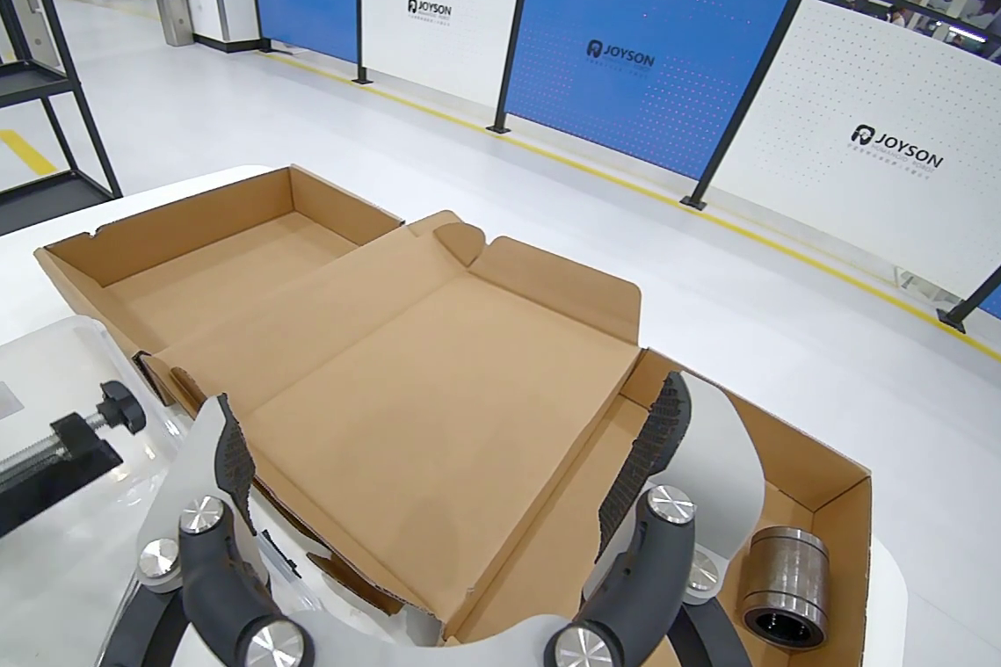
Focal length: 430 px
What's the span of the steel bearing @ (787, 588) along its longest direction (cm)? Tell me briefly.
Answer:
About 8.3 cm.
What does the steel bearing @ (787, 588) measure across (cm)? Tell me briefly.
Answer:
5.6 cm
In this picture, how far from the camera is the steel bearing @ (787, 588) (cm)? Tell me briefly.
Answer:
27.2 cm or so.
